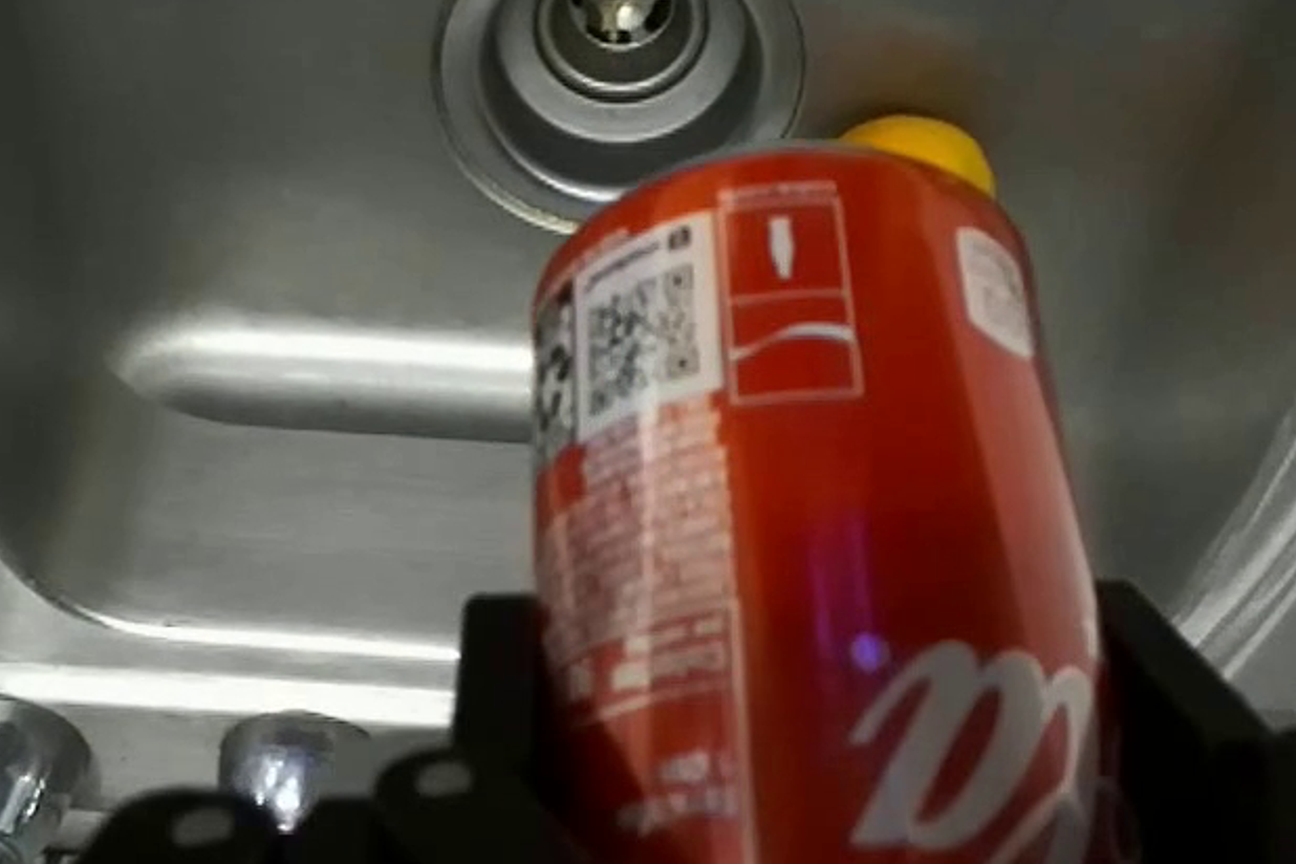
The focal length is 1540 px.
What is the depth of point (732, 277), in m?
0.148
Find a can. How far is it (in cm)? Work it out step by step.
Position in the image: (816, 462)
Edge pixels: (544, 636), (1082, 548)
Apparent span = √((1082 - 544)² + (636 - 548)²) = 545 px
Physical span ≈ 5.1 cm
Depth = focal length × physical span / apparent span = 1540 × 5.1 / 545 = 14.4 cm
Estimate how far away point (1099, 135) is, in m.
0.464
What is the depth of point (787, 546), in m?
0.135
